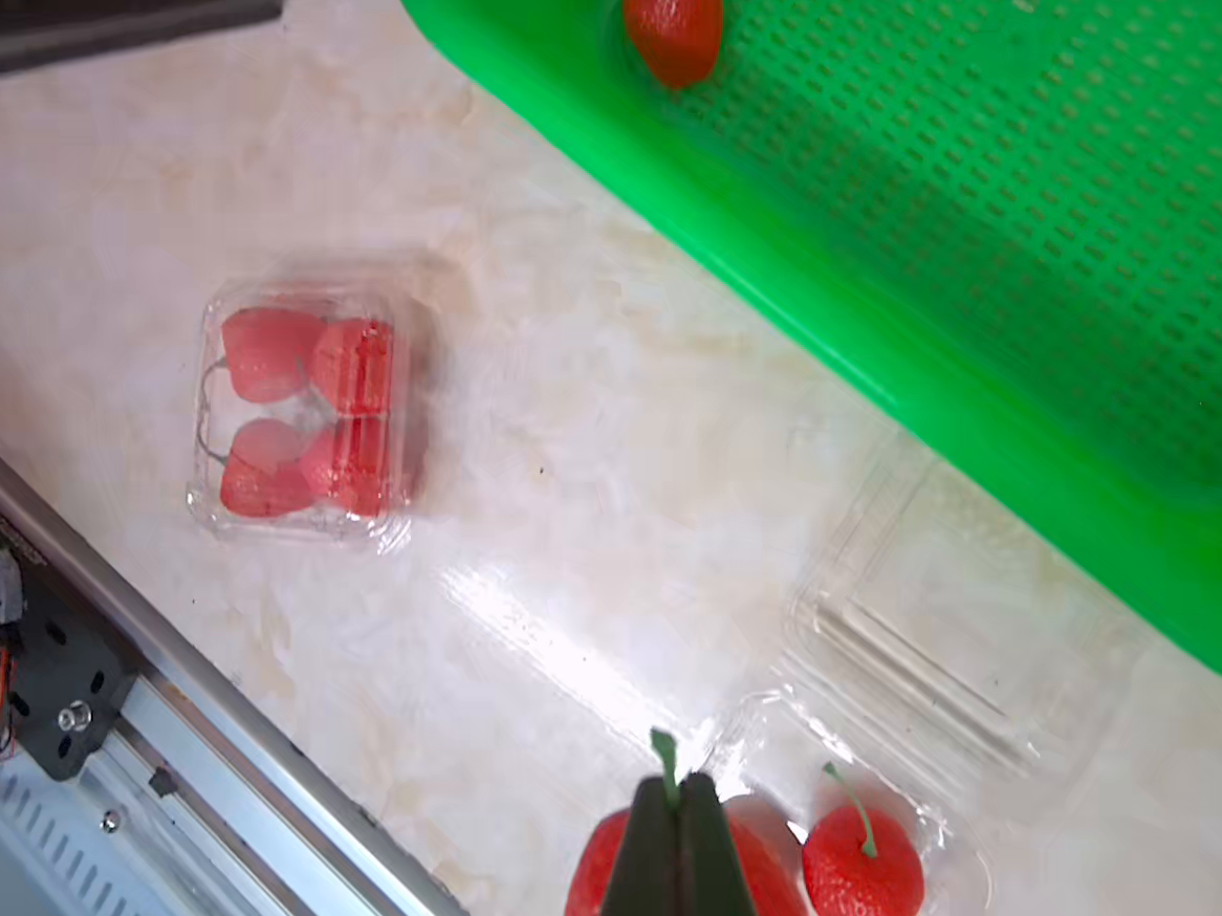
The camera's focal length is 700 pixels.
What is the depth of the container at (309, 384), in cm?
31.4
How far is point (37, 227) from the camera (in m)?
0.40
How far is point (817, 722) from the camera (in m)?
0.27
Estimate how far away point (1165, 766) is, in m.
0.24
